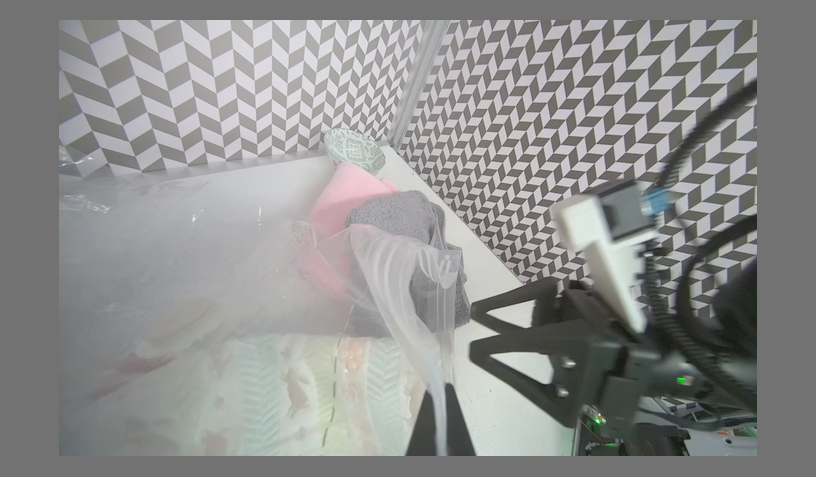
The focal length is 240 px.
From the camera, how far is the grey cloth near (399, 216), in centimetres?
35 cm

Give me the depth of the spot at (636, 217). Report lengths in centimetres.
15 cm

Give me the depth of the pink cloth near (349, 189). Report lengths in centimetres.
39 cm

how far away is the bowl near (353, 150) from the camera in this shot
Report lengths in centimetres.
54 cm

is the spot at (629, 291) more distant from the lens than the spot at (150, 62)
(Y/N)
N

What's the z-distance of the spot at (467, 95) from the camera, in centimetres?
60 cm

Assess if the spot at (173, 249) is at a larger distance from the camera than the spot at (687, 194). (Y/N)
N

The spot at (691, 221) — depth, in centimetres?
45 cm

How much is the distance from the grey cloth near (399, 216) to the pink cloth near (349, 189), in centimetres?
10 cm

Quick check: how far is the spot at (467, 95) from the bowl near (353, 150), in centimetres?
31 cm

